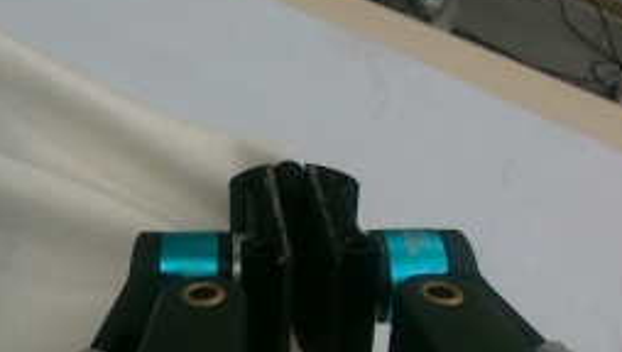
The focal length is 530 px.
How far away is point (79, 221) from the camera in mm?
183

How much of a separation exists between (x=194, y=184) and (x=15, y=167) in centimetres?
6.7

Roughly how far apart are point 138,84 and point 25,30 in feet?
0.246

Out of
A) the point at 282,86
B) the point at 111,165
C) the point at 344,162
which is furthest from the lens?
the point at 282,86

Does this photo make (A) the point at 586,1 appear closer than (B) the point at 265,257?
No

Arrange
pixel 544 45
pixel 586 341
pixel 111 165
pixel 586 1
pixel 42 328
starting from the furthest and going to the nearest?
pixel 586 1, pixel 544 45, pixel 586 341, pixel 111 165, pixel 42 328

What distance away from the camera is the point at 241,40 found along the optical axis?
316mm

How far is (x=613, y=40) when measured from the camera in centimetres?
195.3

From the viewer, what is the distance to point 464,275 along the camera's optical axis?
87 mm

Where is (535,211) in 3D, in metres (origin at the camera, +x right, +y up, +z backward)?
(0.105, -0.018, -0.269)

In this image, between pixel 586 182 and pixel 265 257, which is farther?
pixel 586 182

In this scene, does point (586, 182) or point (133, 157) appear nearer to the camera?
point (133, 157)

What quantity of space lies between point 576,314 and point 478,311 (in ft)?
0.608

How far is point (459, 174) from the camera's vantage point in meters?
0.275

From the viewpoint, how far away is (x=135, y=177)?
0.658 feet

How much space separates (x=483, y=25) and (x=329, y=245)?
1.928 m

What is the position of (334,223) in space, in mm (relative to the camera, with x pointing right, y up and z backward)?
(4, -8, -92)

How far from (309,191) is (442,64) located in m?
0.269

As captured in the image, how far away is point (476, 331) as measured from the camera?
2.65 inches

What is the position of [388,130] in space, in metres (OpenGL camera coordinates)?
(0.039, 0.023, -0.287)

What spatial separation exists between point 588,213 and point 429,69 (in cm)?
12.1

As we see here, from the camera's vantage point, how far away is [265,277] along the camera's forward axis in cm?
8.5

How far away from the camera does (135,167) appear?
202 mm
